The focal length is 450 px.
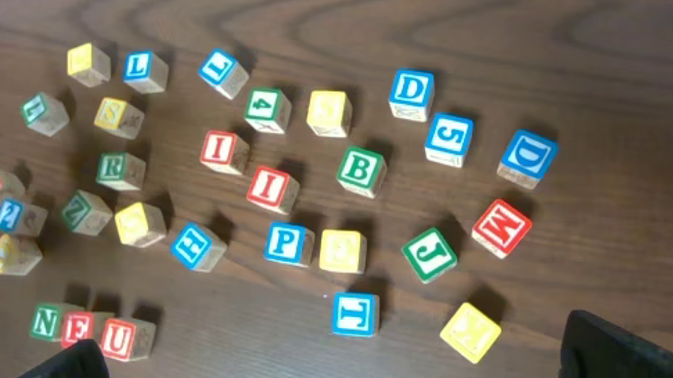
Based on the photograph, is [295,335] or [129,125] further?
[129,125]

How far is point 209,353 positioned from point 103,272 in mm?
141

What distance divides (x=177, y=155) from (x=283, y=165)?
0.370 ft

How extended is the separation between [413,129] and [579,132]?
0.127 meters

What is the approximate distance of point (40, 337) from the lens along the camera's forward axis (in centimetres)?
39.0

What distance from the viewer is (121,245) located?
0.428 meters

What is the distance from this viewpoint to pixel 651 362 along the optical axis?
70mm

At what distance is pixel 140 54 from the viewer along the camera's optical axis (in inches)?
17.44

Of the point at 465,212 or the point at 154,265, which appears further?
the point at 154,265

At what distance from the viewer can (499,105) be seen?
0.375m

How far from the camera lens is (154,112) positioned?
45.9 cm

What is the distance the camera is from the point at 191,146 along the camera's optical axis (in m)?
0.437

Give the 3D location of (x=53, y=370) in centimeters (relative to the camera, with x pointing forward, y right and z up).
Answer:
(7.7, -5.0, -3.2)

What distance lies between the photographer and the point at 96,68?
18.27 inches

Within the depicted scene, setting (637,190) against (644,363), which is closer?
(644,363)

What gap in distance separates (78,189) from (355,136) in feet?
0.975

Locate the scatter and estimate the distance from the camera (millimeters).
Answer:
(353,315), 330 millimeters

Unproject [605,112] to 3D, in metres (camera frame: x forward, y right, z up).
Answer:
(0.353, 0.207, 0.058)
